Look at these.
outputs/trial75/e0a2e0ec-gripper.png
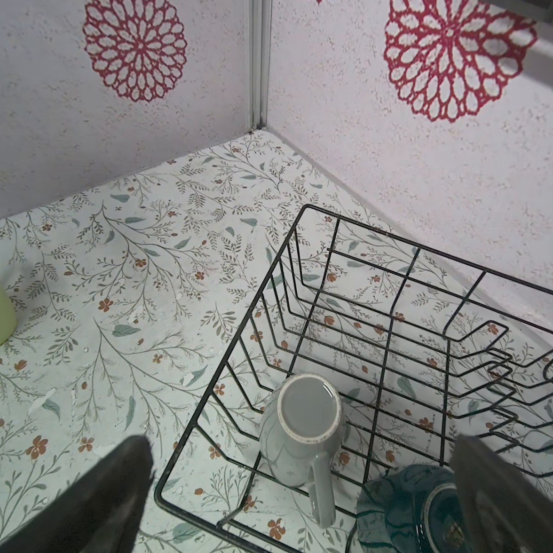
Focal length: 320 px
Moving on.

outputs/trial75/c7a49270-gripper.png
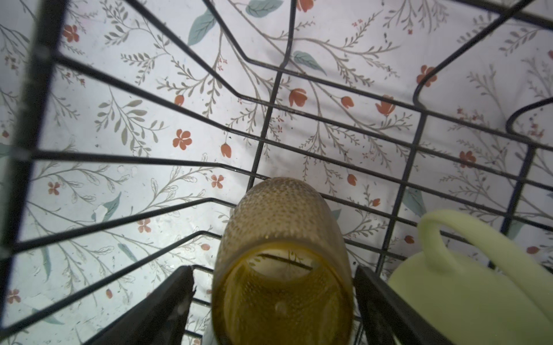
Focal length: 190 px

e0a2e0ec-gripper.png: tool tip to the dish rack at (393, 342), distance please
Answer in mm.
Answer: 380
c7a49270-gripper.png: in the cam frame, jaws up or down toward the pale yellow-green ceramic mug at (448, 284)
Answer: down
